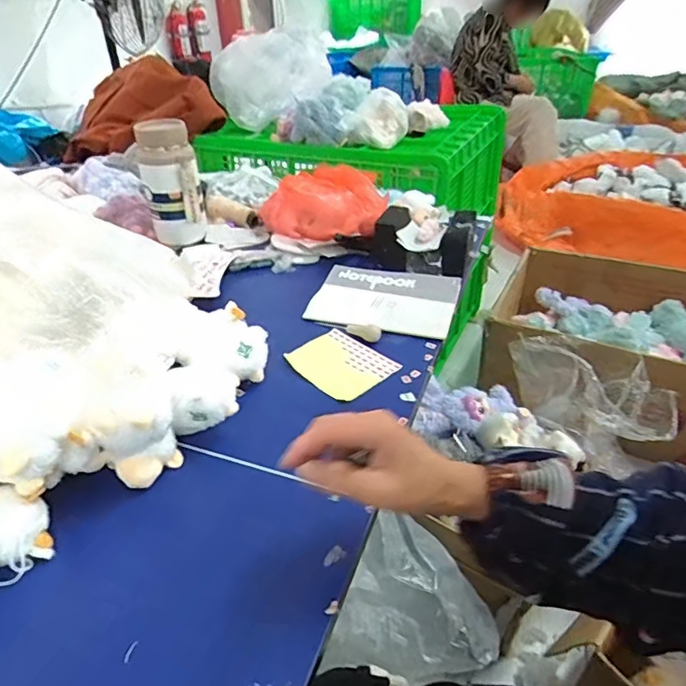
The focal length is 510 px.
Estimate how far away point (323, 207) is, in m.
0.851
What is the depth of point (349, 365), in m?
0.626
